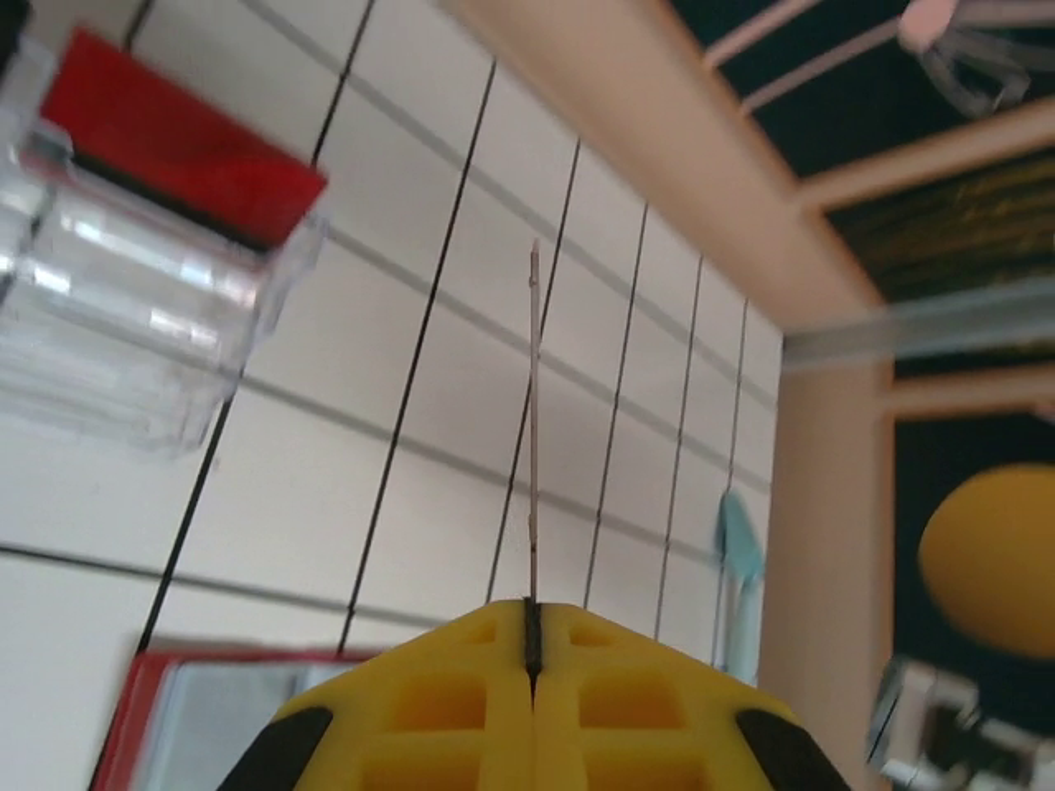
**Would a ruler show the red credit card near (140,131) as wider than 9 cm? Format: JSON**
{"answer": false}

